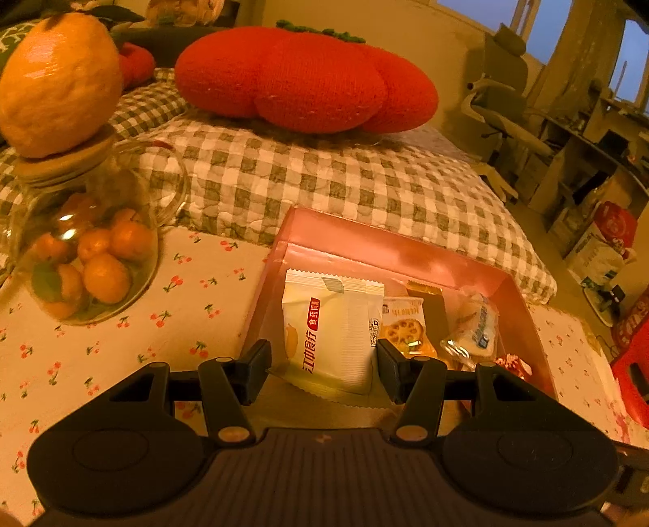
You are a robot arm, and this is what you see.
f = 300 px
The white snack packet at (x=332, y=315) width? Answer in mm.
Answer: 48
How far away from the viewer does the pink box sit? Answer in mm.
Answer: 298
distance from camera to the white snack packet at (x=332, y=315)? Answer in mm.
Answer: 163
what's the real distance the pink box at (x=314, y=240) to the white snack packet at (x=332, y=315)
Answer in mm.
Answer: 147
